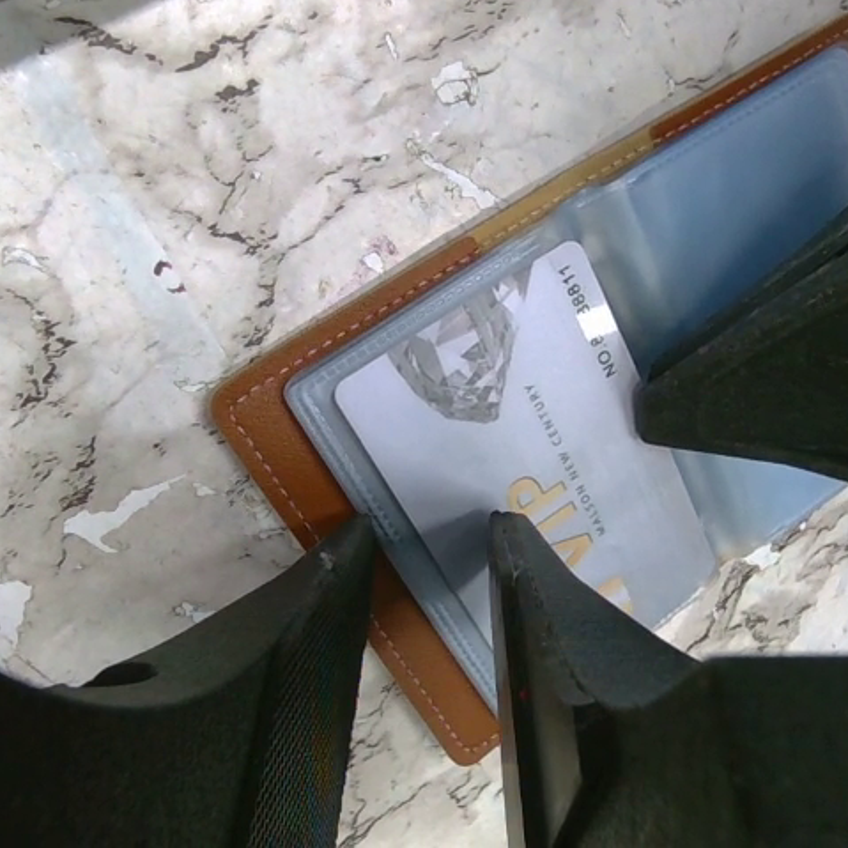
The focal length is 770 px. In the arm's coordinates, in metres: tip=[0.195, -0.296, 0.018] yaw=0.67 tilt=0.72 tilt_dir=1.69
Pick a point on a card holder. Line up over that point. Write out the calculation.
Card holder: pixel (687, 215)
Where the gripper would land: (427, 525)
Gap right in the image ≈ 0.059 m
Gap up in the image ≈ 0.058 m
Image right, in the arm's axes = (cos(yaw), sin(yaw)) = (cos(0.67), sin(0.67)) = (0.784, 0.621)
Image up, in the arm's axes = (-sin(yaw), cos(yaw)) = (-0.621, 0.784)
Move = gap right * image right + gap up * image up = 0.059 * (0.784, 0.621) + 0.058 * (-0.621, 0.784) = (0.010, 0.082) m
Goal = tip + move = (0.195, -0.296) + (0.010, 0.082) = (0.205, -0.214) m
Distance to move = sqrt(0.010^2 + 0.082^2) = 0.083 m
Lined up before the move (within 0.02 m)? 0.083 >= 0.02, so no
